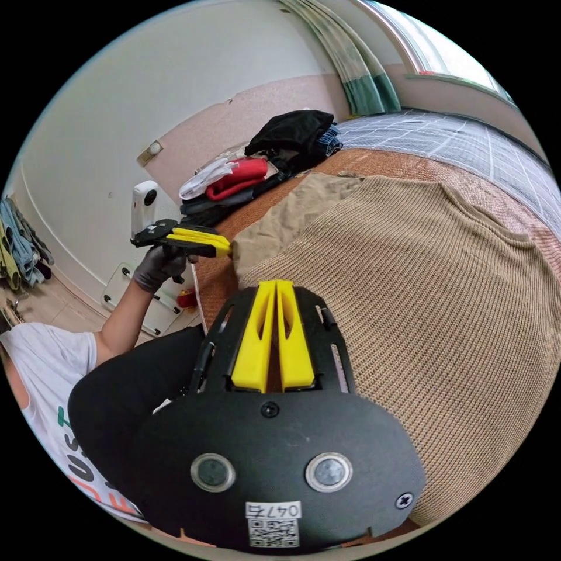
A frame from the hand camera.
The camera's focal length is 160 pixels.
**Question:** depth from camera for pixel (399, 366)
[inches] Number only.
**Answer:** 5.2

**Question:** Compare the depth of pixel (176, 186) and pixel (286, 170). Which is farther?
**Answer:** pixel (176, 186)

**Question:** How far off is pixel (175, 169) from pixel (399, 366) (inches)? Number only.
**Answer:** 70.7

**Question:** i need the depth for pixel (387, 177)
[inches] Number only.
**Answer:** 11.4

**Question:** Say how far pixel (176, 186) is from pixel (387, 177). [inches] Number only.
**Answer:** 63.1

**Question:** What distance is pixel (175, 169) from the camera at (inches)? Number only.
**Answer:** 41.4

